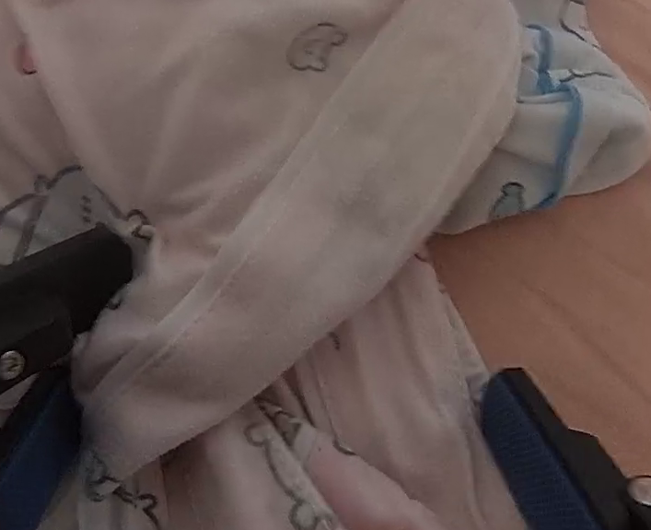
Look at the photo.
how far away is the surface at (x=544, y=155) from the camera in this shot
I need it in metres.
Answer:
0.122 metres.
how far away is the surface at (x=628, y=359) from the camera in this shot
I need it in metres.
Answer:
0.118 metres.
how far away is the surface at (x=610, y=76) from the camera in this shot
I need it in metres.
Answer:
0.129 metres.
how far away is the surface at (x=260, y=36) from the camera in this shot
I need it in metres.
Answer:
0.090 metres.
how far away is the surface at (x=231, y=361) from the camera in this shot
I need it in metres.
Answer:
0.091 metres.
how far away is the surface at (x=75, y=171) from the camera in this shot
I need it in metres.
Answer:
0.100 metres.
